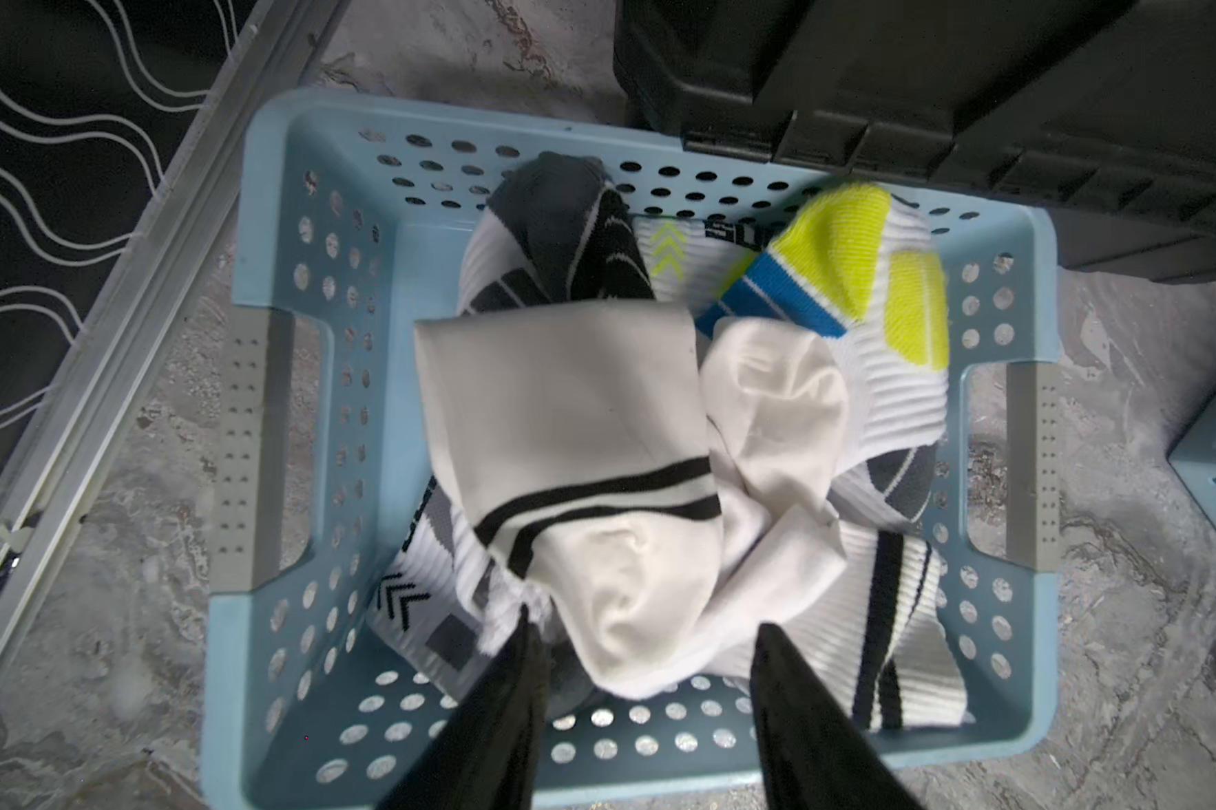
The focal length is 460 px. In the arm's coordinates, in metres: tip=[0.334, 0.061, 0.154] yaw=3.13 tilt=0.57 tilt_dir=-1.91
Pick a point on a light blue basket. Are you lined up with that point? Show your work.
Light blue basket: pixel (286, 214)
Going straight down, the gripper lands at: (619, 575)
Offset right in the picture ≈ -0.102 m
Offset up in the picture ≈ 0.106 m
Picture right, in the arm's axes = (cos(yaw), sin(yaw)) = (cos(3.13), sin(3.13)) = (-1.000, 0.012)
Picture up, in the arm's axes = (-sin(yaw), cos(yaw)) = (-0.012, -1.000)
Move = offset right × picture right + offset up × picture up = -0.102 × (-1.000, 0.012) + 0.106 × (-0.012, -1.000) = (0.101, -0.107) m
New position = tip + move = (0.334, 0.061) + (0.101, -0.107) = (0.435, -0.046) m
Distance to move = √(0.101² + (-0.107)²) = 0.147 m
Lined up (within 0.02 m)? 0.147 ≥ 0.02, so no
